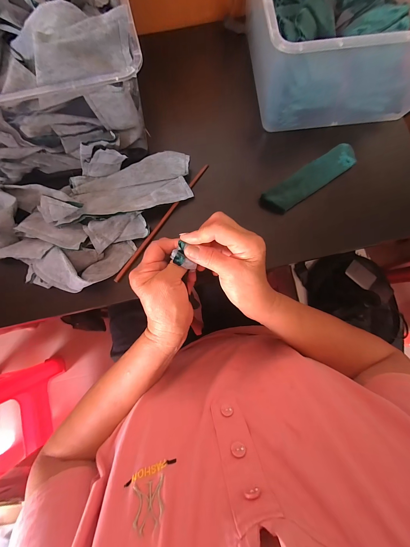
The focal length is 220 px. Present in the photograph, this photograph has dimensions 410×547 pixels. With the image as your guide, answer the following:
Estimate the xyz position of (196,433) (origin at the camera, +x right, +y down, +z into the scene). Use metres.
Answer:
(-0.008, 0.155, 0.216)

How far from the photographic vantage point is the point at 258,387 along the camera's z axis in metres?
0.254

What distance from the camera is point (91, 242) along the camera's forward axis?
1.065 ft

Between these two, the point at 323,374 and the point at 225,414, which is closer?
the point at 225,414

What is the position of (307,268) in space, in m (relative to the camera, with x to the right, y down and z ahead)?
(0.283, -0.014, 0.616)

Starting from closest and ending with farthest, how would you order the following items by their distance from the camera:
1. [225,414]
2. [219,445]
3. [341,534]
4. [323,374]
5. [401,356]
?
1. [341,534]
2. [219,445]
3. [225,414]
4. [323,374]
5. [401,356]

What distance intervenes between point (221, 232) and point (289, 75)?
24.5cm

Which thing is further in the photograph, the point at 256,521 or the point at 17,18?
the point at 17,18

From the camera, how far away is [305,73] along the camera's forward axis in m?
0.290

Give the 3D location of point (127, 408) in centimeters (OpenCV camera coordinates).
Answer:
(-9.4, 16.4, 27.0)

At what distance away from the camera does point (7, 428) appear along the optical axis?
1.012 m

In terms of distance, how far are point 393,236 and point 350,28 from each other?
31.4cm

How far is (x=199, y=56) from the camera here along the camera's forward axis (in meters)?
0.471

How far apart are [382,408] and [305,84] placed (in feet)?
1.301

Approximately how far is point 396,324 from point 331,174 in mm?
463

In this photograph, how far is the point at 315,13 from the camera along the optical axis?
30.8 centimetres

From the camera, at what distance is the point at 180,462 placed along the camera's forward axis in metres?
0.192

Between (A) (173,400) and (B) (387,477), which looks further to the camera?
(A) (173,400)

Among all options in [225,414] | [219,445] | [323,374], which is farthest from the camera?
[323,374]

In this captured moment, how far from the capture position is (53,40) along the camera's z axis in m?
0.212

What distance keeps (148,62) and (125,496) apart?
0.724 m

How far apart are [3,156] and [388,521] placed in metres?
0.527

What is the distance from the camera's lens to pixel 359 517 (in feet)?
0.474
